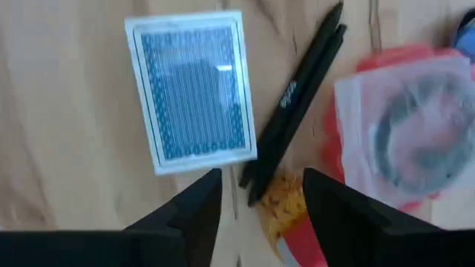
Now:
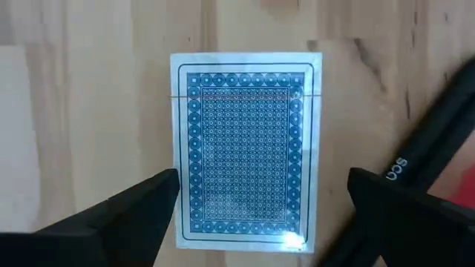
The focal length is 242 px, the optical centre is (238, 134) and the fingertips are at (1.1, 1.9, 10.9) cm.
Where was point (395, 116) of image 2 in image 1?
[287, 52]
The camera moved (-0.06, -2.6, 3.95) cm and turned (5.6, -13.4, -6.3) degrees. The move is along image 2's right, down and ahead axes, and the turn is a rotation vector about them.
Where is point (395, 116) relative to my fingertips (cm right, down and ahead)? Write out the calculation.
In image 1: (287, 52)
Lens distortion: small
With the camera's turn undone = (287, 52) rotated by (-5.6, 13.4, 6.3) degrees = (356, 81)
Shift in x = 356 - 395 = -39 px
Pixels from centre = 356 - 238 = 118 px
Depth = (focal length · move right - pixels from centre · move ahead) / shift = (242 · (-0.06) - 118 · 3.95) / (-39) = (-14.52 - 466.1) / (-39) = -480.62 / (-39) = 12.3 cm
Right of the camera = (x - centre x) · depth / focal length = (395 - 238) · 12.3 / 242 = 8.0 cm
Down from the camera = (y - centre y) · depth / focal length = (116 - 134) · 12.3 / 242 = -0.9 cm
From the fingertips = (right, down, depth) - fingertips = (8.0, -0.9, 12.3) - (1.1, 1.9, 10.9) = (6.9, -2.8, 1.4) cm
Between the fingers? no
